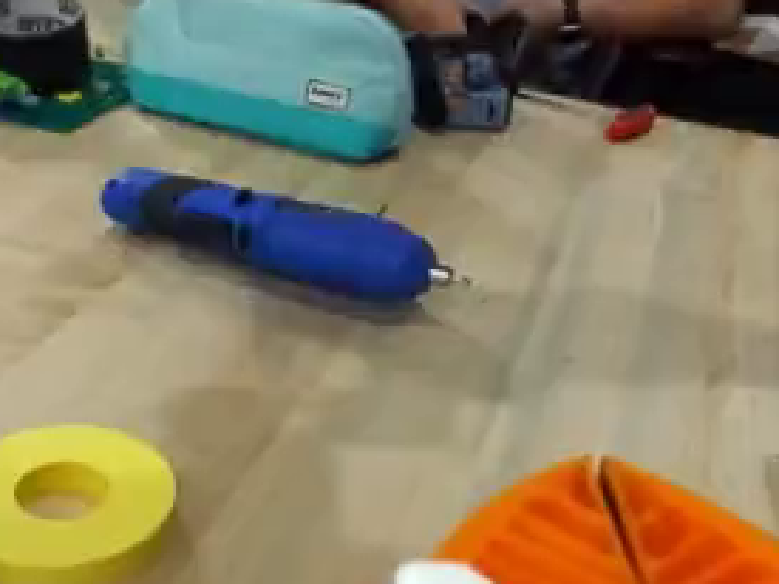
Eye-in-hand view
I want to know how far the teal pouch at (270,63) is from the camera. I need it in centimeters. 76.1 cm.
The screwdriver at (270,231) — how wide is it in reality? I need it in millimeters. 45 mm.
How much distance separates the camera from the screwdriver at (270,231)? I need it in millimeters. 582 mm.
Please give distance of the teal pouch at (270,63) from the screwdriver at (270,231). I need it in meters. 0.240 m.
